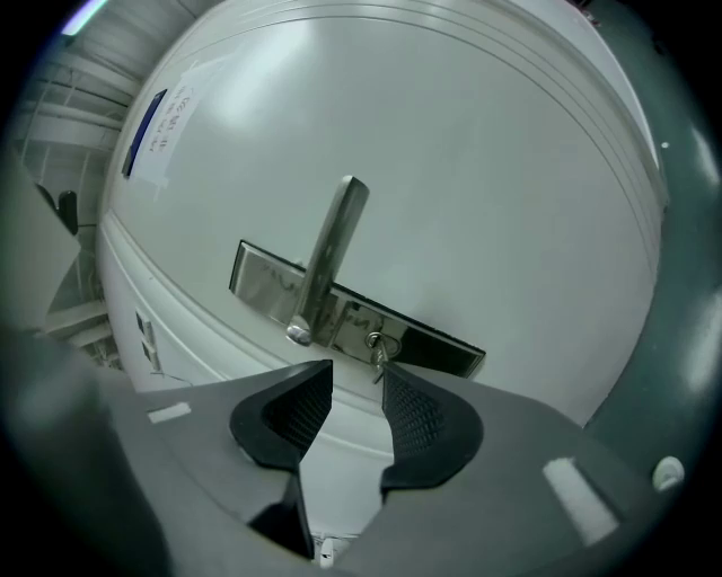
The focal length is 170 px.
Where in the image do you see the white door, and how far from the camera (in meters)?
(475, 170), 0.138 meters

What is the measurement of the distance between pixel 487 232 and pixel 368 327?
0.529 ft

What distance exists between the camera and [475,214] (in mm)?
148

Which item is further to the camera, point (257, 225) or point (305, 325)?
point (257, 225)

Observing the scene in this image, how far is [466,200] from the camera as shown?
146 mm

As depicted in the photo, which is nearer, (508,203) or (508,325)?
(508,203)

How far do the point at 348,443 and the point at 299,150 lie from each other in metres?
0.394

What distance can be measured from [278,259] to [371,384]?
187 mm

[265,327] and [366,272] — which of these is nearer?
[366,272]

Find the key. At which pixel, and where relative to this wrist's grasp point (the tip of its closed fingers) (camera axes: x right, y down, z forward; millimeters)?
[378, 347], offset (26, 14, 69)

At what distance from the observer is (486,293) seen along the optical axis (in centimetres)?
16.3

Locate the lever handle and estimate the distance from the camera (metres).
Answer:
(334, 248), 0.108 metres

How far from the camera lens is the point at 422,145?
140 mm

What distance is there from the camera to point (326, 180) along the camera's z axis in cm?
15.7

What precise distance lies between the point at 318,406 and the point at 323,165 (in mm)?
210

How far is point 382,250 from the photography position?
0.166 m

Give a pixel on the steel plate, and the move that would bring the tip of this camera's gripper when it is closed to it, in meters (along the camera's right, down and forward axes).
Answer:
(440, 349), offset (0.096, 0.019, 0.067)

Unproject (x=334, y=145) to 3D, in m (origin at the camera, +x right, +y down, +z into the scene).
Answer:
(-0.027, -0.147, 0.148)

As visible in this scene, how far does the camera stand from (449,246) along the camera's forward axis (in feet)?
0.517

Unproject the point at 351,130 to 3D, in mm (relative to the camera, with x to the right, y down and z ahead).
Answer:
(-10, -165, 143)

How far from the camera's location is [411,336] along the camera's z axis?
171 millimetres
